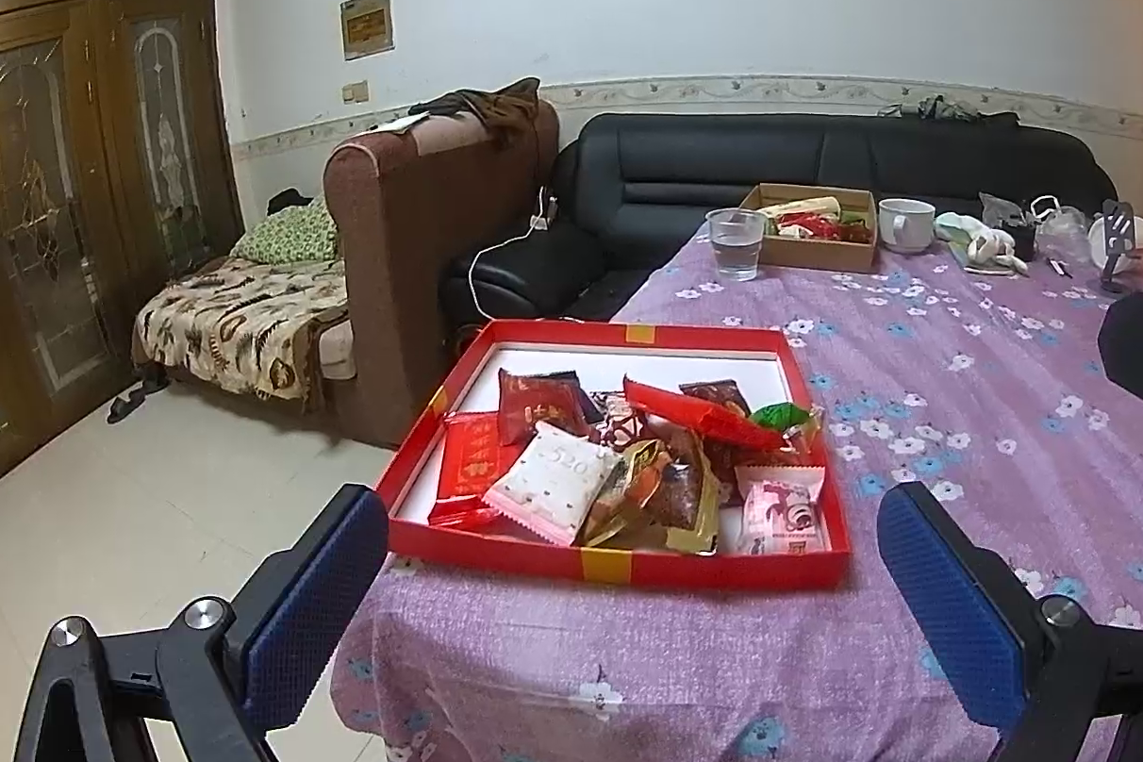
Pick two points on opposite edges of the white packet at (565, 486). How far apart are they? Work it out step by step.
Physical size ≈ 4.8 cm
Endpoints: (516, 458), (594, 503)
Size in the image = √((594 − 516)² + (503 − 458)²) = 90 px
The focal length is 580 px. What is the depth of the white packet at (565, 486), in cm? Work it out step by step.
Distance = focal length × physical size ÷ size in the image = 580 × 4.8 ÷ 90 = 30.9 cm
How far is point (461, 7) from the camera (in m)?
2.029
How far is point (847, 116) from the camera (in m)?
1.719
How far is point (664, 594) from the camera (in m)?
0.266
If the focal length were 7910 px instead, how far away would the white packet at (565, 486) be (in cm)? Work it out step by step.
Distance = focal length × physical size ÷ size in the image = 7910 × 4.8 ÷ 90 = 421.9 cm
